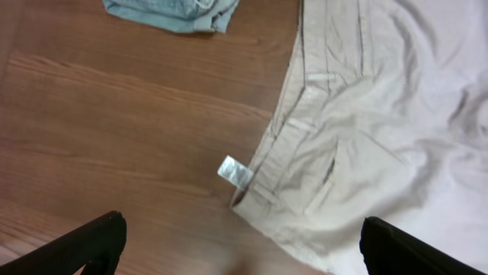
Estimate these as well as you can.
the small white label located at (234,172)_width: 3.7 cm
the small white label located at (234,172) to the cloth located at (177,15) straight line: 29.2 cm
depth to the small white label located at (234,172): 43.5 cm
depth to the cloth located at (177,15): 43.2 cm
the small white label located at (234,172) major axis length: 5.7 cm
